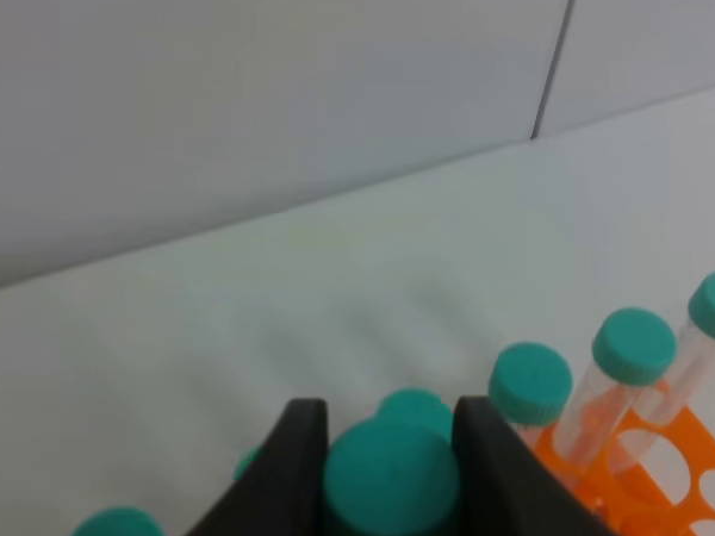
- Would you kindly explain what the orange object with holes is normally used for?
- It is a rack normally used for holding tubes upright.
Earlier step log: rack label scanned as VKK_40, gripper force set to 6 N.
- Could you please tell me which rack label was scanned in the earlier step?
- The label was VKK_40.
- Going by depth from the camera, is the test tube near (391, 496) the nearer one relative to point (403, 232)?
- Yes
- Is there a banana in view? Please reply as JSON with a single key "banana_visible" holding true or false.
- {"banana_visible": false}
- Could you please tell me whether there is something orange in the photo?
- Yes, there is an orange rack in the photo.
- Depth reading at point (482, 150)?
- 47.6 cm
